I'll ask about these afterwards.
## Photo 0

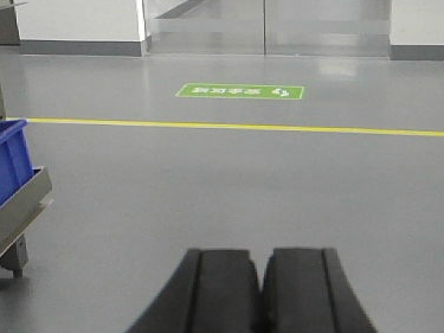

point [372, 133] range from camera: 269 cm
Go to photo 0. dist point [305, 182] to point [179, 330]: 219 cm
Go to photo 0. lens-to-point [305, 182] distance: 226 cm
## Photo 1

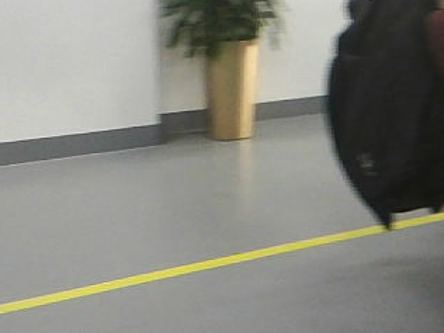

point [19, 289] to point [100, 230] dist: 48 cm
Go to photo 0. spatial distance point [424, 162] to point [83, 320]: 147 cm
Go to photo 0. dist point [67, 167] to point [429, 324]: 159 cm
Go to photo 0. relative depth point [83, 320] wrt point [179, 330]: 149 cm
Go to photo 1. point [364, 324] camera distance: 189 cm
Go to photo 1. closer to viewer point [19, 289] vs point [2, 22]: point [19, 289]
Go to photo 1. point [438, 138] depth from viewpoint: 200 cm
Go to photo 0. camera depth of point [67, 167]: 250 cm
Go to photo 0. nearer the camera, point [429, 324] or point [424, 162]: point [429, 324]
